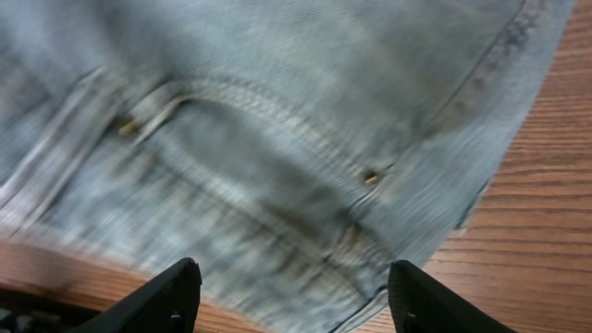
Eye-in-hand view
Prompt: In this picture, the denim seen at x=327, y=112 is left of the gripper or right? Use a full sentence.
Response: To bring the tool in line with the denim seen at x=327, y=112, nudge it right.

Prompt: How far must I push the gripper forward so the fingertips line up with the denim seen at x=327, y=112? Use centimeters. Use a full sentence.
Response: In the pointing direction, the distance still to close between the jaws and the denim seen at x=327, y=112 is 11 cm.

